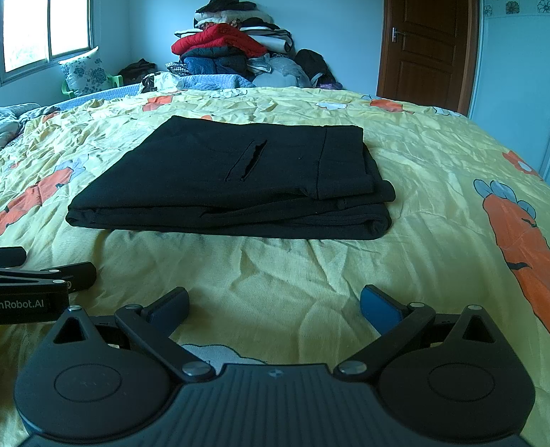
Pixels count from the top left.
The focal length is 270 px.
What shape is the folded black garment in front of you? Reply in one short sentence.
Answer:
It is roughly rectangular.
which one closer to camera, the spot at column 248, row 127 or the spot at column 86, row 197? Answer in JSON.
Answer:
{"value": "spot at column 86, row 197"}
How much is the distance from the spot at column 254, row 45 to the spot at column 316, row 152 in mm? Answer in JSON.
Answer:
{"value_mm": 1930}
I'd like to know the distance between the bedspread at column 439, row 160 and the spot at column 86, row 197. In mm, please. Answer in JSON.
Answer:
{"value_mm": 410}
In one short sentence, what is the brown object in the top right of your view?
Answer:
It is a door with a metal handle.
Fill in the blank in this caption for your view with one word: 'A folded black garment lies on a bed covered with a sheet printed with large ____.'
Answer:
Flowers
